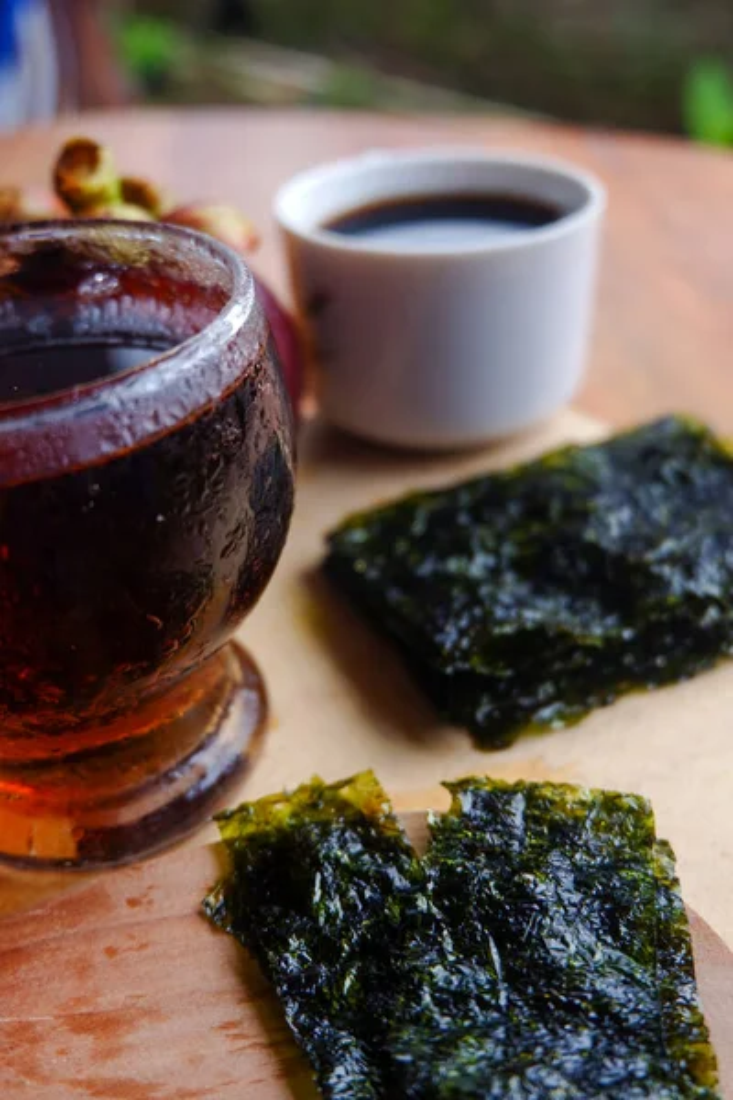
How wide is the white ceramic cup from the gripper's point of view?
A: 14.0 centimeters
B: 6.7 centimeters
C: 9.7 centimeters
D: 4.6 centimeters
B
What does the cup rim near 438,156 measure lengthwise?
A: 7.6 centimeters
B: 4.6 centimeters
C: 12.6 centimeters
A
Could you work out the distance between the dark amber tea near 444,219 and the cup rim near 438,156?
1.8 centimeters.
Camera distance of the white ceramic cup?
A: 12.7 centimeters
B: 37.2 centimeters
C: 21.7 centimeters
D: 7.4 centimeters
B
